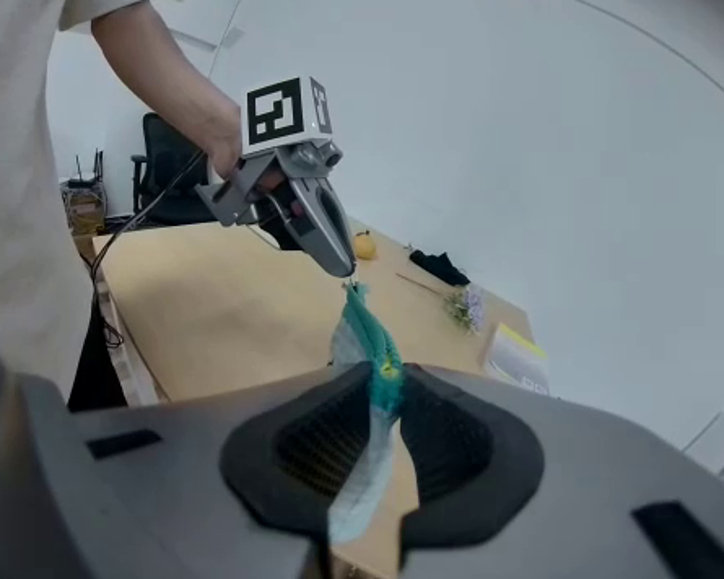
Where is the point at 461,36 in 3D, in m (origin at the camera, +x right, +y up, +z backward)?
(0.394, 1.054, -0.645)

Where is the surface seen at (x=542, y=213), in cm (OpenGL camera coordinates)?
(70.6, 27.8, -77.6)

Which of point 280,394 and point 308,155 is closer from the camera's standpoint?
point 280,394

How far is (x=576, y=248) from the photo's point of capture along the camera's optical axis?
29.60 inches

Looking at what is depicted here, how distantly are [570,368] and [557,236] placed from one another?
0.64 m

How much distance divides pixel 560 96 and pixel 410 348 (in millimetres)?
1069

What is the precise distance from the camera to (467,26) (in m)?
0.61

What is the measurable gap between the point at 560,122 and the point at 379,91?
0.80 m

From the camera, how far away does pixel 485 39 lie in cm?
60.9

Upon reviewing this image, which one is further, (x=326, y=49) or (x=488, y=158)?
(x=326, y=49)

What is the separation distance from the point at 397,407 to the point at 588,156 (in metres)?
1.11

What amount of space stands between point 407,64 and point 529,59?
1.741ft

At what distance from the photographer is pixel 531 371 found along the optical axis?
0.56 m

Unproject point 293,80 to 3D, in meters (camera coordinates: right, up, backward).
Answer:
(-0.062, 0.168, -0.156)

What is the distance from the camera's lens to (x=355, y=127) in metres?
1.01

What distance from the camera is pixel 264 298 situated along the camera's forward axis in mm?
501

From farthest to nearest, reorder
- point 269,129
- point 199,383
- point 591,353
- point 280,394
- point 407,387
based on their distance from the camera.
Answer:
point 591,353 > point 199,383 > point 269,129 > point 407,387 > point 280,394

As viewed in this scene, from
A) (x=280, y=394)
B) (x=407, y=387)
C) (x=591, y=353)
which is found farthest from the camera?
(x=591, y=353)

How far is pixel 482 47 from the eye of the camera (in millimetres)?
630

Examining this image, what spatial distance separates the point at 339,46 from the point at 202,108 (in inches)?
50.14

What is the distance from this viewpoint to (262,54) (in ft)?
3.66

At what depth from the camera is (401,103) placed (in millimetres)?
875
